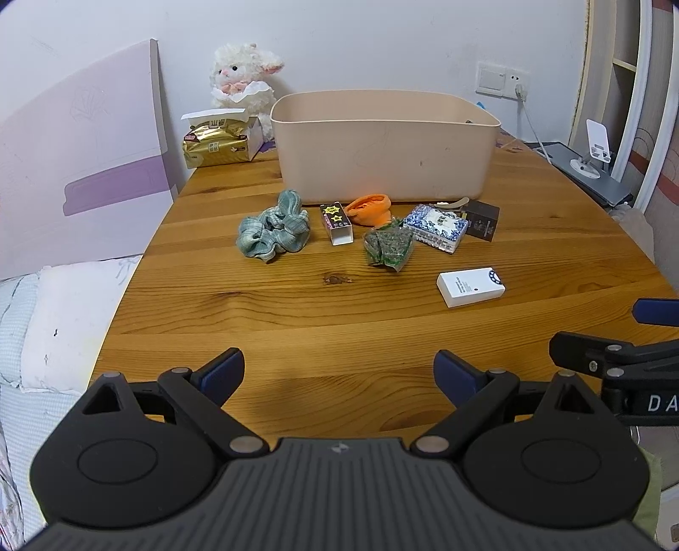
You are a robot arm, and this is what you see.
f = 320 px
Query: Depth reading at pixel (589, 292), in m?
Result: 0.27 m
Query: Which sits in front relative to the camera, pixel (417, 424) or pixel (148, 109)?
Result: pixel (417, 424)
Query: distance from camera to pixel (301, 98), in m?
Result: 0.45 m
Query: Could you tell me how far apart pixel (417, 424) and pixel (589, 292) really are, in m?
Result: 0.25 m
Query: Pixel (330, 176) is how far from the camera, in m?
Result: 0.36 m
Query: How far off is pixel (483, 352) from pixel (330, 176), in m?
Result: 0.25 m
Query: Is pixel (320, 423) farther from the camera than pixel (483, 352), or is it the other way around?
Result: pixel (483, 352)
